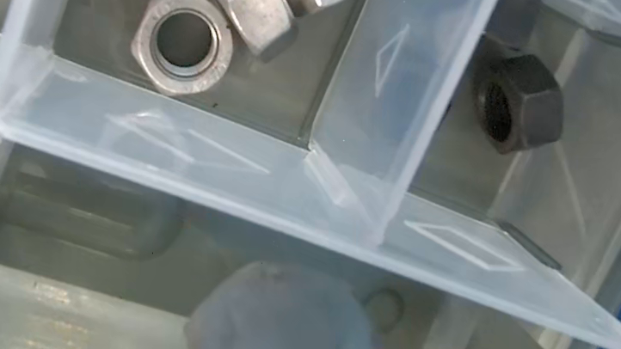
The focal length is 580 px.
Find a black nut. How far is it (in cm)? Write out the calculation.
Position in the image: (516, 94)
Opposite edges: (514, 55), (521, 150)
Size in the image = sqrt((521 - 514)^2 + (150 - 55)^2) = 95 px
Real size ≈ 2.5 cm
Distance from the camera = focal length * real size / size in the image = 580 * 2.5 / 95 = 15.3 cm
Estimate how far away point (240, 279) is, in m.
0.09
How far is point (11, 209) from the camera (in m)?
0.15
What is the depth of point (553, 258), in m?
0.16
